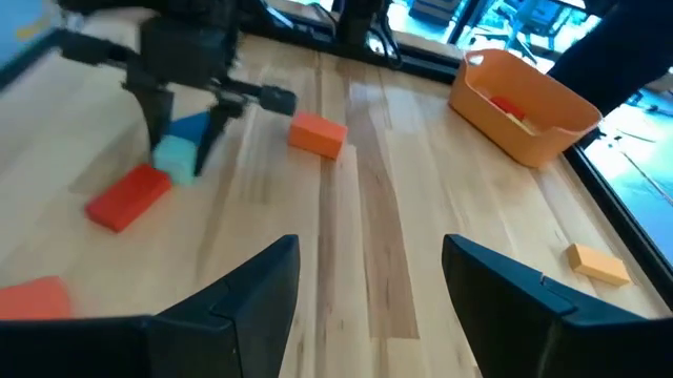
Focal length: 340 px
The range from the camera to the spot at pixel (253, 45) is 0.51 metres.
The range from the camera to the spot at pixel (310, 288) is 0.28 metres.
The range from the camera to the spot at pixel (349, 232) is 0.33 metres.
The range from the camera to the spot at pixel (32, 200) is 0.27 metres.
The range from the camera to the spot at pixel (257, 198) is 0.33 metres.
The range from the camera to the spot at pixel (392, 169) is 0.41 metres.
